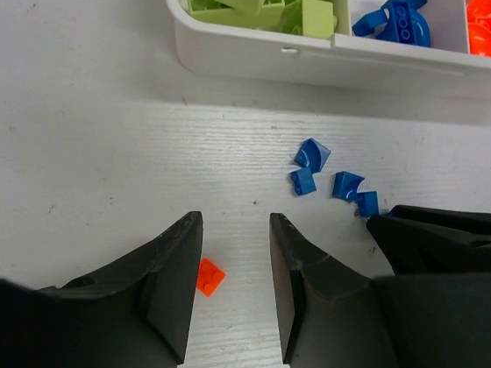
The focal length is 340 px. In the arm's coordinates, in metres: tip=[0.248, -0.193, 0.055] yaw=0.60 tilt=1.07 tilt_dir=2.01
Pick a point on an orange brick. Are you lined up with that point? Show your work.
Orange brick: at (209, 276)
Going straight down, the gripper lands at: (218, 224)
Gap right in the picture ≈ -0.005 m
Gap up in the picture ≈ -0.030 m
Picture right, in the arm's axes = (cos(yaw), sin(yaw)) = (cos(0.60), sin(0.60)) = (0.825, 0.565)
Picture up, in the arm's axes = (-sin(yaw), cos(yaw)) = (-0.565, 0.825)
Move = gap right × picture right + gap up × picture up = -0.005 × (0.825, 0.565) + (-0.030) × (-0.565, 0.825) = (0.013, -0.028) m
New position = tip + move = (0.248, -0.193) + (0.013, -0.028) = (0.261, -0.221) m
Distance to move = √(0.013² + (-0.028)²) = 0.031 m
Lined up (within 0.02 m)? 0.031 ≥ 0.02, so no
